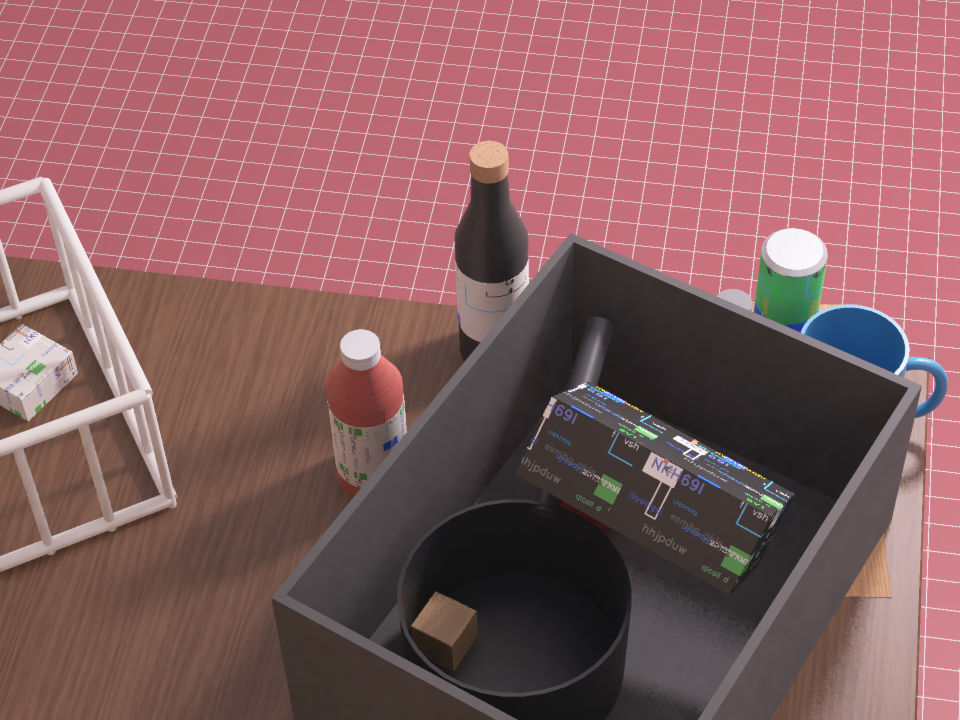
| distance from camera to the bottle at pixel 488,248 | 161 cm |
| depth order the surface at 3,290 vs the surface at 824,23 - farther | The surface at 824,23 |
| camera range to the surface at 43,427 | 151 cm |
